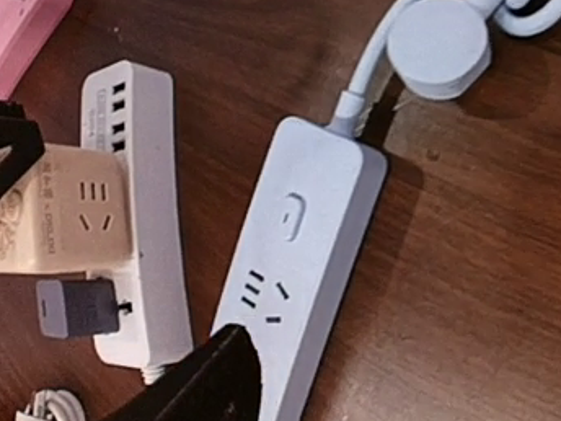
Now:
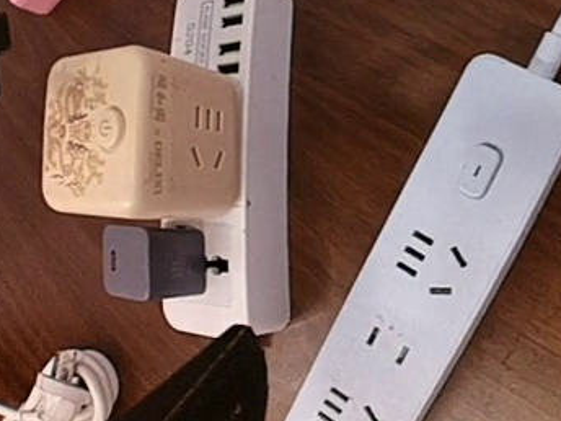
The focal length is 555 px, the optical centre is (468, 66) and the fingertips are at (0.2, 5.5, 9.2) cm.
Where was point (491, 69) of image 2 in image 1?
[293, 130]
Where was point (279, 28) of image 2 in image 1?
[158, 106]
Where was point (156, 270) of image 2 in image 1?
[72, 313]
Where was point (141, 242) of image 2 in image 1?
[58, 292]
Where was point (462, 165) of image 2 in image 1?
[276, 214]
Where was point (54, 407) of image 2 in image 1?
out of view
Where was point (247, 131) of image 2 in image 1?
[134, 197]
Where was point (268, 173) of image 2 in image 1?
[157, 230]
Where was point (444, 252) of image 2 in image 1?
[272, 287]
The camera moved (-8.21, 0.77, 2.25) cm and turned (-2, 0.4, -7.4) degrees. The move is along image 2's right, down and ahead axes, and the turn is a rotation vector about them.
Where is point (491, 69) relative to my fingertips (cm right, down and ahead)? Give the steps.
Same point in image 1: (293, 130)
Lens distortion: small
With the camera's turn undone = (293, 130) rotated by (2, -0.4, 7.4) degrees = (284, 87)
Disparity in x = 284 - 491 = -207 px
Pixels from centre = 284 - 468 = -184 px
Depth = (focal length * move right - pixels from centre * move ahead) / disparity = (555 * (-8.21) - (-184) * 2.25) / (-207) = (-4556.55 - (-414)) / (-207) = -4142.55 / (-207) = 20.0 cm
Right of the camera = (x - centre x) * depth / focal length = (491 - 468) * 20.0 / 555 = 0.8 cm
Down from the camera = (y - centre y) * depth / focal length = (69 - 66) * 20.0 / 555 = 0.1 cm
Offset = (right, down, depth) - fingertips = (0.8, 0.1, 20.0) - (0.2, 5.5, 9.2) = (0.6, -5.4, 10.8) cm
If I closed now, would that point be between the fingertips? no
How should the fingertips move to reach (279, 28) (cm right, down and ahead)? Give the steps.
Same point in image 1: (158, 106)
Lens distortion: too large to triangulate
Depth by eye ~ 24.0 cm
Right of the camera ~ -8.5 cm
Down from the camera ~ -1.7 cm
Offset = (right, down, depth) - fingertips = (-8.5, -1.7, 24.0) - (0.2, 5.5, 9.2) = (-8.7, -7.2, 14.8) cm
If I closed now, would that point be between the fingertips? no
